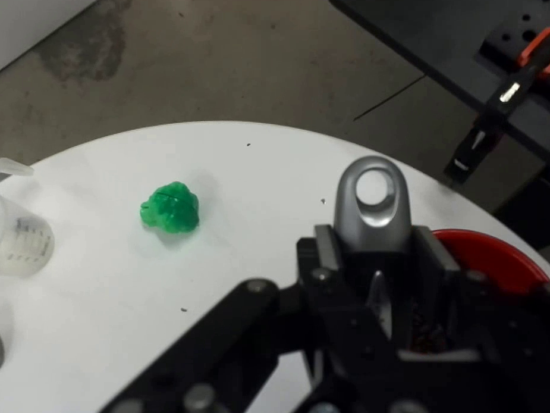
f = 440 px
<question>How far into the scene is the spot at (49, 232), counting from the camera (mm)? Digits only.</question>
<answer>481</answer>
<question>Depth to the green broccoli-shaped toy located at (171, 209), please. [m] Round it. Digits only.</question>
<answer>0.42</answer>
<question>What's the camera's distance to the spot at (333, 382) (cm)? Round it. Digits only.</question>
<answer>9</answer>
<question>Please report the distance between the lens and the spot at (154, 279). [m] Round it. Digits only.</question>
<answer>0.46</answer>
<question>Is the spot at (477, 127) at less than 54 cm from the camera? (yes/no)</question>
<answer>Yes.</answer>
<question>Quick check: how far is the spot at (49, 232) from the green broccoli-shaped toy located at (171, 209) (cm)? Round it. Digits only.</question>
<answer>16</answer>
